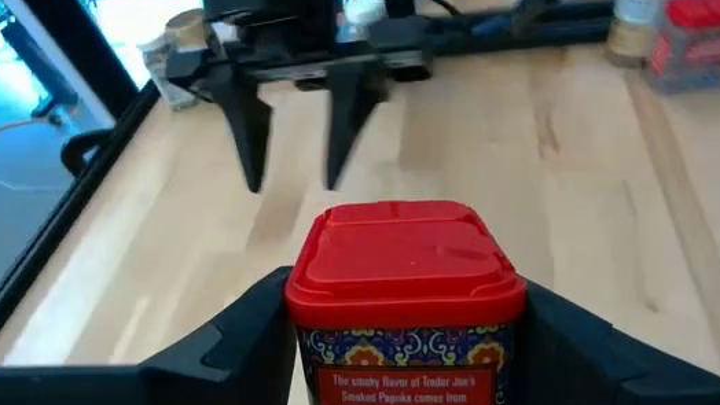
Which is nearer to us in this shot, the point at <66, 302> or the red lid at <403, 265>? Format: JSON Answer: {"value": "red lid at <403, 265>"}
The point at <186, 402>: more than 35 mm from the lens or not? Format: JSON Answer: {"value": true}
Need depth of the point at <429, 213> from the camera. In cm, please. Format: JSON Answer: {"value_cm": 10.8}
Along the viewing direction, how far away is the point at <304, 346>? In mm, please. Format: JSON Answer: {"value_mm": 85}
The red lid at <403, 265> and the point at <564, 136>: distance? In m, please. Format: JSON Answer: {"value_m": 0.429}
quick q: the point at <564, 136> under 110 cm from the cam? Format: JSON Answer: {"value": true}
